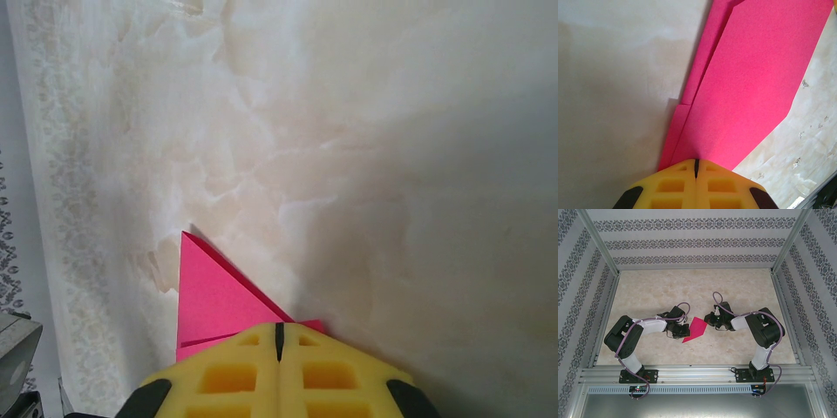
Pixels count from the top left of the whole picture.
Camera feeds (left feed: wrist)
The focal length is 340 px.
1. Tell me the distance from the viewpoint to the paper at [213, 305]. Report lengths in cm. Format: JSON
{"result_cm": 12.2}
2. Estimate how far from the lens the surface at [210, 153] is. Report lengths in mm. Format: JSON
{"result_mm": 119}
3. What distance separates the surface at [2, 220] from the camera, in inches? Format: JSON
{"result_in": 22.3}
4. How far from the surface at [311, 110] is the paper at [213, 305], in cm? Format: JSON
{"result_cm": 7.7}
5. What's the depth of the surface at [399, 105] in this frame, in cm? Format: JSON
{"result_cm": 6.5}
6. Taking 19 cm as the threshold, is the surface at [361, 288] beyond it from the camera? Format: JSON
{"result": false}
